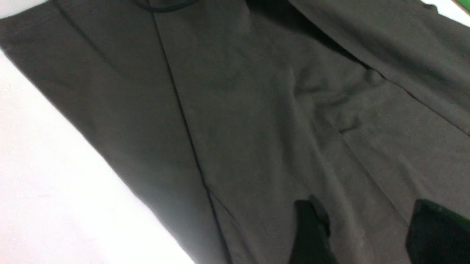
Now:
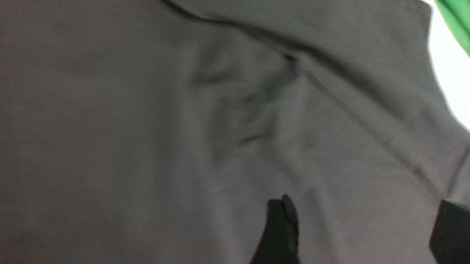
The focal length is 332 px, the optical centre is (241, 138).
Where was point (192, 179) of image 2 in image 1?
[312, 158]
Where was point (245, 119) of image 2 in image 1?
[343, 118]
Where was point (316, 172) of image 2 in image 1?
[404, 155]
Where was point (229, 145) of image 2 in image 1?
[334, 136]
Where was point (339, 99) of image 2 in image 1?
[414, 101]
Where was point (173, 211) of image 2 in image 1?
[302, 179]
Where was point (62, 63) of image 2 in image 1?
[223, 88]
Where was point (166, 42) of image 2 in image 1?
[283, 71]
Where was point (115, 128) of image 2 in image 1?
[258, 125]
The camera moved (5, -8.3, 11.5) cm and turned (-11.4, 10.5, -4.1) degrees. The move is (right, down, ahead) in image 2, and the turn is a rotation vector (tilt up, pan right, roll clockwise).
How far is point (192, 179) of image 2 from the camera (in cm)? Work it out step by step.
Same point in image 1: (312, 158)
Lens distortion: small
Without the rotation = (312, 158) rotated by (11.4, -10.5, 4.1) degrees = (251, 95)
Shift in y = 95 − 179 = -84 px
Pixels from centre = 95 − 138 = -43 px
Depth = (focal length × move down − pixels from centre × move ahead) ÷ shift = (332 × (-8.3) − (-43) × 11.5) ÷ (-84) = (-2755.6 − (-494.5)) ÷ (-84) = -2261.1 ÷ (-84) = 26.9 cm
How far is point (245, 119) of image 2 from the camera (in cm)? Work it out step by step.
Same point in image 1: (343, 118)
Lens distortion: small
Without the rotation = (343, 118) rotated by (11.4, -10.5, 4.1) degrees = (285, 57)
Shift in y = 57 − 119 = -62 px
Pixels from centre = 57 − 138 = -81 px
Depth = (focal length × move down − pixels from centre × move ahead) ÷ shift = (332 × (-8.3) − (-81) × 11.5) ÷ (-62) = (-2755.6 − (-931.5)) ÷ (-62) = -1824.1 ÷ (-62) = 29.4 cm
